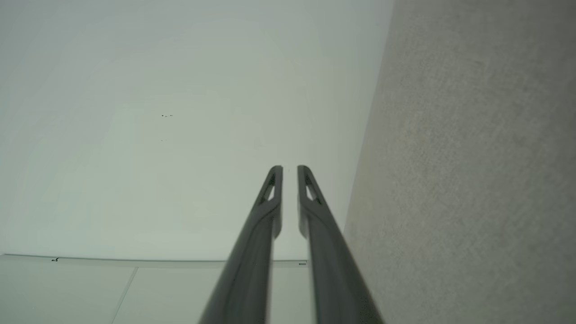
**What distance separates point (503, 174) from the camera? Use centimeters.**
13.2 centimeters.

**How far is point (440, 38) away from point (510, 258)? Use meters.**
0.177 meters.

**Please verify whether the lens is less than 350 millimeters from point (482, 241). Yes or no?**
Yes.

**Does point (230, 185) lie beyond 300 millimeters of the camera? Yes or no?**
Yes.

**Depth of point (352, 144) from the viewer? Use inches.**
25.2 inches.

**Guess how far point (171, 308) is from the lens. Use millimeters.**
684 millimeters.

